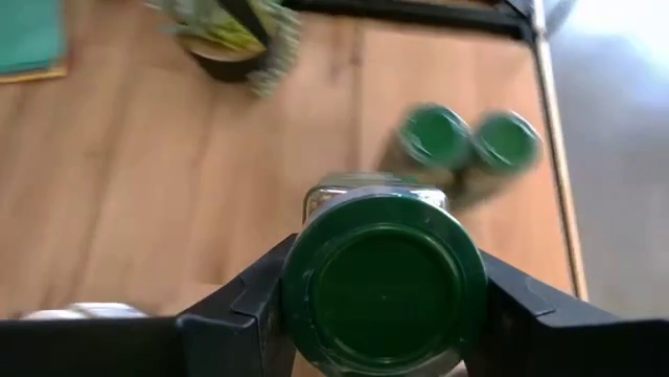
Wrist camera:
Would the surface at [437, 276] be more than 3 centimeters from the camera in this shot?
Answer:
Yes
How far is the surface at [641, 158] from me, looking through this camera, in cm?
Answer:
Close to 135.3 centimeters.
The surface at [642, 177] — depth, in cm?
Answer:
Around 132.9 centimeters.
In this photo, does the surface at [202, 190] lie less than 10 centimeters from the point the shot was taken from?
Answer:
No
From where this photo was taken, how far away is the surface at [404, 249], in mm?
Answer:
72 millimeters.
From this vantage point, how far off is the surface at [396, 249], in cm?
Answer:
Maybe 7.2 centimeters.
